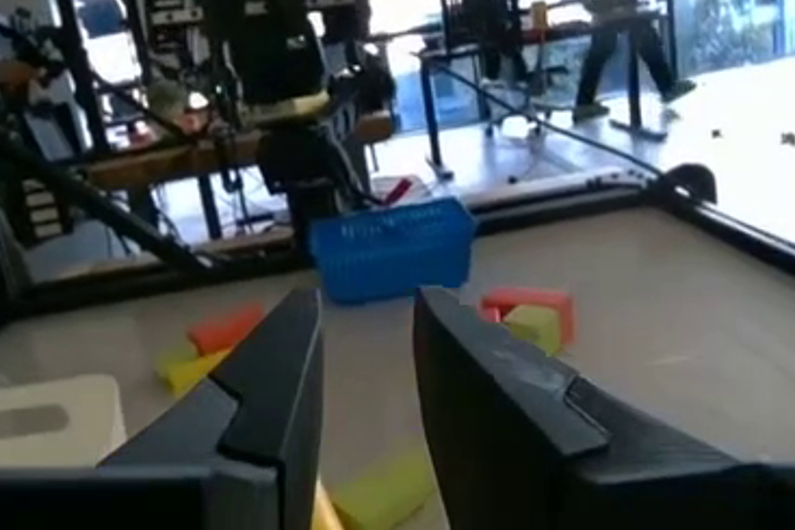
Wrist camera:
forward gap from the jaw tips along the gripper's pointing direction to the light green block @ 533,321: 32.7cm
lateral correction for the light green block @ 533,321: Right
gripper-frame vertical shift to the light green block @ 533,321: Down: 18.9cm
